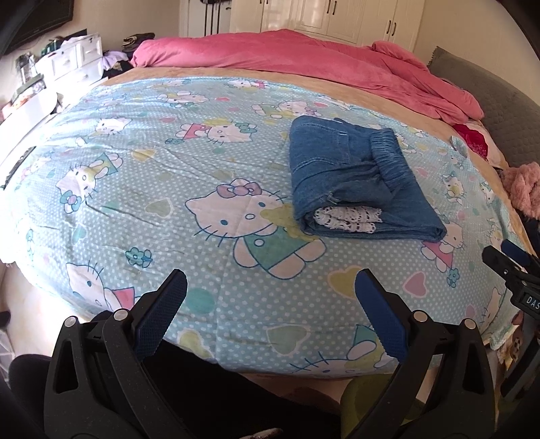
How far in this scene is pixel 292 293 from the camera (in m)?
0.154

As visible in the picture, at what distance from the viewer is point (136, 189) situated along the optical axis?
198mm

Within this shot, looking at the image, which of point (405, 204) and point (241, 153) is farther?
point (241, 153)

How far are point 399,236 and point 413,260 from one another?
0.103ft

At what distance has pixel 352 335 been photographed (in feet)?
0.461

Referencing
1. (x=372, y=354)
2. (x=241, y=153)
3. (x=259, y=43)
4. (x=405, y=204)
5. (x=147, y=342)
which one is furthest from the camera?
(x=259, y=43)

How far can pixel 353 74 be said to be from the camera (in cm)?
62.8

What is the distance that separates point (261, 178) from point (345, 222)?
10.5 centimetres

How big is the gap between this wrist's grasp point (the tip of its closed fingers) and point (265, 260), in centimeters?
3.6

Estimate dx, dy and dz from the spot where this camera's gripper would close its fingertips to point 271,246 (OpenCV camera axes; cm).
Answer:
(0.2, -0.8, 4.4)

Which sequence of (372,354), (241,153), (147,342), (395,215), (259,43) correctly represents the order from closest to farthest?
(147,342) → (372,354) → (395,215) → (241,153) → (259,43)

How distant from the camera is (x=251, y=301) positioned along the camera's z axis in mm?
148

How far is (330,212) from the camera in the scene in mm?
173

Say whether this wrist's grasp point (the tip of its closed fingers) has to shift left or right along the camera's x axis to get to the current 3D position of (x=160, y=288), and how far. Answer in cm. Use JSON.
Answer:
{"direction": "left", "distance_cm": 5.1}

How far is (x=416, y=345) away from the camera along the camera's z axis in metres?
0.047

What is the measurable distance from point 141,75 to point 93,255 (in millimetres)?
763

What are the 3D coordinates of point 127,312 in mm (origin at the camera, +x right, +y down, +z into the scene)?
(-59, 40, 65)

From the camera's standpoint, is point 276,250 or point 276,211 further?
point 276,211

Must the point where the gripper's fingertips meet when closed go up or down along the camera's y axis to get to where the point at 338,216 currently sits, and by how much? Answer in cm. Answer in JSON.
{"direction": "up", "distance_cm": 3.4}

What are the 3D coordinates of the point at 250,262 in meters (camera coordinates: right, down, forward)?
(-0.015, 0.038, 0.164)

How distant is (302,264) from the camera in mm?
168

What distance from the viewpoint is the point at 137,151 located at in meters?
0.239

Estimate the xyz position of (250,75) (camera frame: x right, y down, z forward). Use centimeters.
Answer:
(-5.7, -43.0, 53.4)

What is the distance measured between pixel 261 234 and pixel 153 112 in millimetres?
339

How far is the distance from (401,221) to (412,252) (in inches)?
1.49

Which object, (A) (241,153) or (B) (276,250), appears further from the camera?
(A) (241,153)

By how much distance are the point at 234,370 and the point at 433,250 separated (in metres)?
0.240
